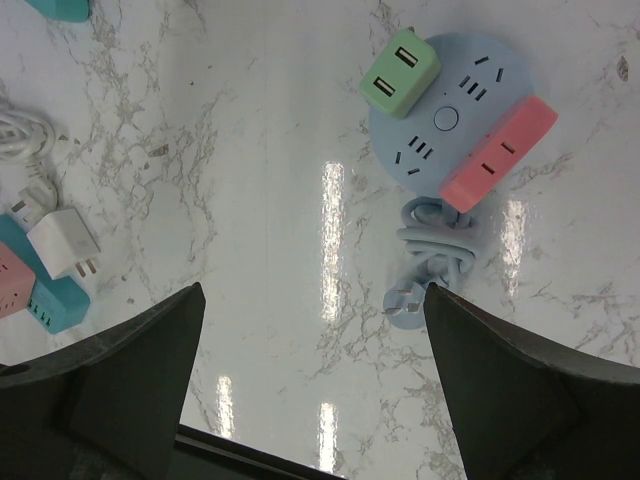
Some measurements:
left/right shift for the red plug at pixel [527, 122]:
Right by 99 millimeters
closest to end effector among the white plug at pixel [61, 239] and the green plug at pixel [405, 69]:
The green plug
distance from fingertips to the round blue socket at pixel [483, 79]:
174 millimeters
